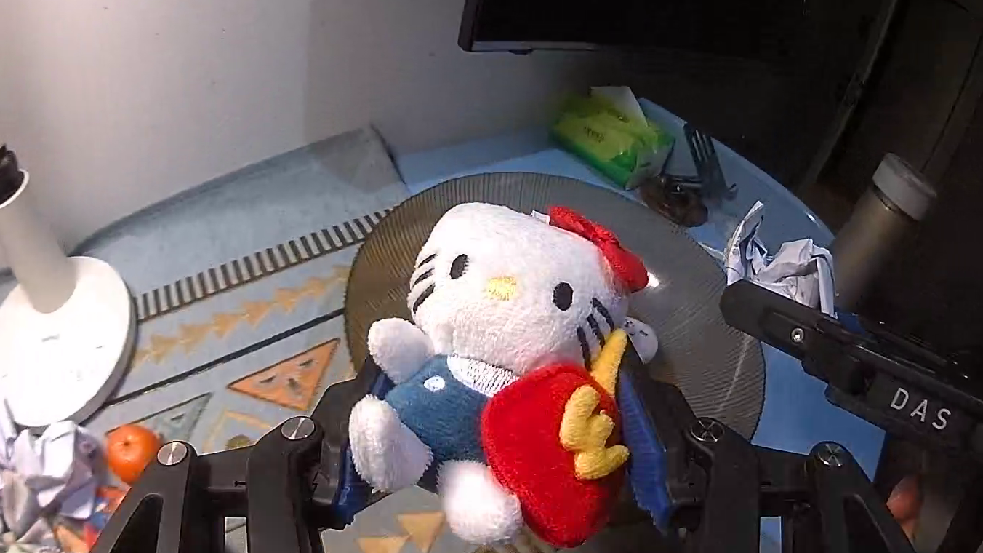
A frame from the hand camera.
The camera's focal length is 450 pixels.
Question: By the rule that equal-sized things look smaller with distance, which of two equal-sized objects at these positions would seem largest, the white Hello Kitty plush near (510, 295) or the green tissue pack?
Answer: the white Hello Kitty plush

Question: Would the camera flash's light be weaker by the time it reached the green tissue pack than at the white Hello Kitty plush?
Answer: yes

